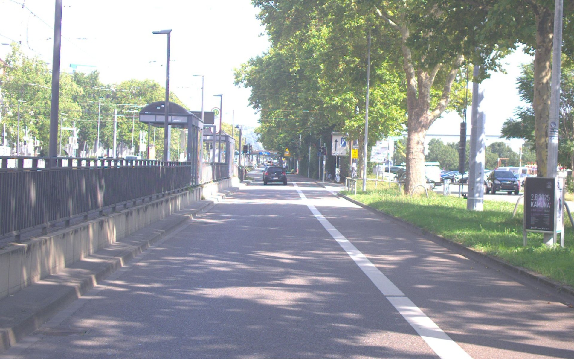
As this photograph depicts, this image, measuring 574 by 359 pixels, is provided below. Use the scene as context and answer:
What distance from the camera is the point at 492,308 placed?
10986 mm

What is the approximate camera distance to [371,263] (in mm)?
15644

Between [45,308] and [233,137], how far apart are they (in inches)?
2013

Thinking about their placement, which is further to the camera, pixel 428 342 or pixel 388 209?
pixel 388 209

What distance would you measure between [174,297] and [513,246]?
7230 mm

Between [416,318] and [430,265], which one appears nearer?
[416,318]

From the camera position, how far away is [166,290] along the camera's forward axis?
40.4ft

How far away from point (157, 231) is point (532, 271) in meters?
8.90

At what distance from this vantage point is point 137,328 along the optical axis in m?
9.61

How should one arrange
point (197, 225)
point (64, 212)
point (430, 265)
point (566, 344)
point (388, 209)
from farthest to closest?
point (388, 209) → point (197, 225) → point (430, 265) → point (64, 212) → point (566, 344)

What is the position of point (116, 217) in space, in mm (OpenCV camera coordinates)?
(-2784, 674, 16952)

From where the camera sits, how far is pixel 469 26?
27.5 m

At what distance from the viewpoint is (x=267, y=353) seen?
8.28 m

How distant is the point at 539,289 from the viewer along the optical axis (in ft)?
41.3

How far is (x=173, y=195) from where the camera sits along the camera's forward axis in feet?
86.2

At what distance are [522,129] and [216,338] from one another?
2389 inches

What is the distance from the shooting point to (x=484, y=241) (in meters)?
17.7

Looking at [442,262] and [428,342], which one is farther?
[442,262]

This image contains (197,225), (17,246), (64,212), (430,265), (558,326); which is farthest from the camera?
(197,225)

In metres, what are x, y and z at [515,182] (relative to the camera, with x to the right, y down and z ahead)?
(15.27, 0.44, 67.87)

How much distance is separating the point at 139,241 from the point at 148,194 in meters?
4.15

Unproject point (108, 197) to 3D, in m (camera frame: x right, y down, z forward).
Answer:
(-2.89, 0.34, 16.77)

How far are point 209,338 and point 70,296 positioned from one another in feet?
7.97
